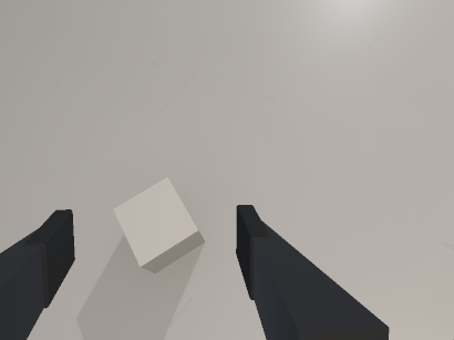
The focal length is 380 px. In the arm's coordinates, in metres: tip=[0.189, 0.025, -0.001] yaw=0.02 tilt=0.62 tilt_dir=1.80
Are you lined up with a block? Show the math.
Block: at (158, 226)
Where the gripper would land, going straight down: (168, 244)
Error right in the picture ~ -0.005 m
Error up in the picture ~ 0.007 m
Picture right, in the arm's axes = (cos(yaw), sin(yaw)) = (cos(0.02), sin(0.02)) = (1.000, 0.020)
Picture up, in the arm's axes = (-sin(yaw), cos(yaw)) = (-0.020, 1.000)
Move = error right * picture right + error up * picture up = -0.005 * (1.000, 0.020) + 0.007 * (-0.020, 1.000) = (-0.005, 0.007) m
Goal = tip + move = (0.189, 0.025) + (-0.005, 0.007) = (0.184, 0.032) m
Length of the move = sqrt((-0.005)**2 + 0.007**2) = 0.009 m
Lined up (within 0.02 m)? 0.009 < 0.02, so yes
